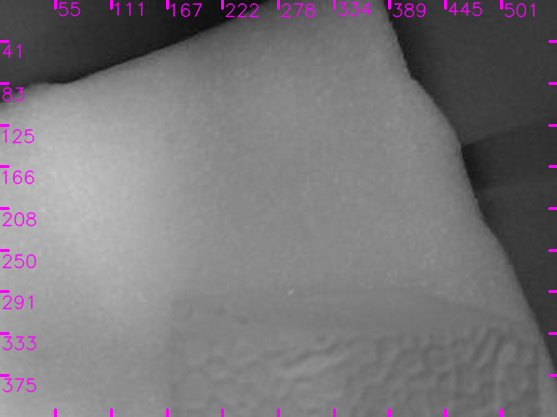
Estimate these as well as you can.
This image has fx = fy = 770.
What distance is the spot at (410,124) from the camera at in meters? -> about 0.182 meters
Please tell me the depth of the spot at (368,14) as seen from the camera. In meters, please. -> about 0.185 meters
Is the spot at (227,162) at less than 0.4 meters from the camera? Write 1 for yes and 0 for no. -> 1
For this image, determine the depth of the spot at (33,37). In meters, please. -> about 0.163 meters
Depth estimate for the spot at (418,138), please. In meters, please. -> about 0.182 meters
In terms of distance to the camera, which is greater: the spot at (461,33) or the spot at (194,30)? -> the spot at (194,30)
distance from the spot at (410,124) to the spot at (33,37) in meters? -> about 0.087 meters
